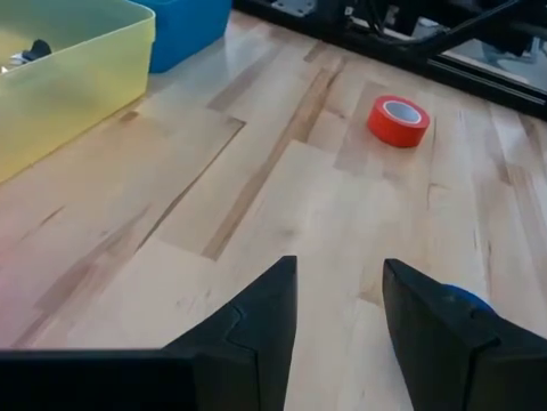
range to the point at (196, 215) = 0.251 meters.
the point at (65, 63) / the point at (196, 215) distance = 0.129 meters.
camera-to-point at (241, 83) distance = 0.396 meters.
